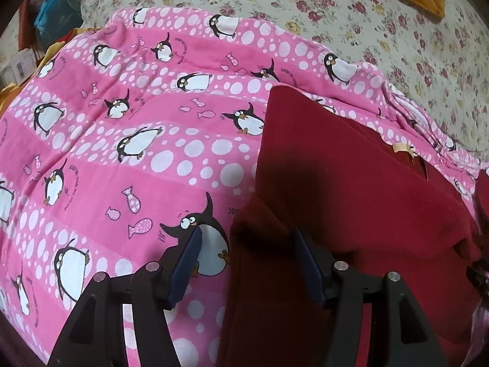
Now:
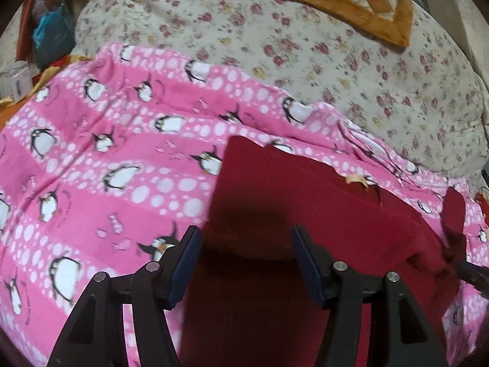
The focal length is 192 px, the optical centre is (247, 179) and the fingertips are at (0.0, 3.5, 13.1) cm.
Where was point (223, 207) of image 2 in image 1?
[270, 174]
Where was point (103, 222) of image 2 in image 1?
[117, 199]
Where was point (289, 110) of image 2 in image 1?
[332, 68]
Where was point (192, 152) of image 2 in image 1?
[224, 110]
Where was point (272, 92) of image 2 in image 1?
[312, 48]
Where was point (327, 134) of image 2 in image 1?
[371, 97]
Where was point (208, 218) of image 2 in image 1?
[253, 187]
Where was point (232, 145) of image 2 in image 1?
[277, 98]
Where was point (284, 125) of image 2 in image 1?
[326, 84]
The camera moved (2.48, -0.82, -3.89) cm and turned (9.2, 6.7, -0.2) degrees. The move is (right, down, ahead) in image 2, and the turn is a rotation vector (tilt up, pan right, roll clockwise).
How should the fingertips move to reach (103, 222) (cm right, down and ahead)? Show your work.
Match in image 1: (117, 199)
Lens distortion: too large to triangulate
Depth: about 15.2 cm
Right of the camera: about -14.7 cm
Down from the camera: about 4.4 cm
Offset = (right, down, depth) - fingertips = (-14.7, 4.4, 15.2) - (0.0, 3.5, 13.1) = (-14.7, 0.9, 2.1) cm
Between the fingers? no
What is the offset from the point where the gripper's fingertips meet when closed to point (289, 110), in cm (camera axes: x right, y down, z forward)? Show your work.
Match in image 1: (332, 68)
Lens distortion: too large to triangulate
Depth: about 29.8 cm
Right of the camera: about 7.0 cm
Down from the camera: about -11.3 cm
Offset = (right, down, depth) - fingertips = (7.0, -11.3, 29.8) - (0.0, 3.5, 13.1) = (7.0, -14.8, 16.7) cm
Between the fingers? no
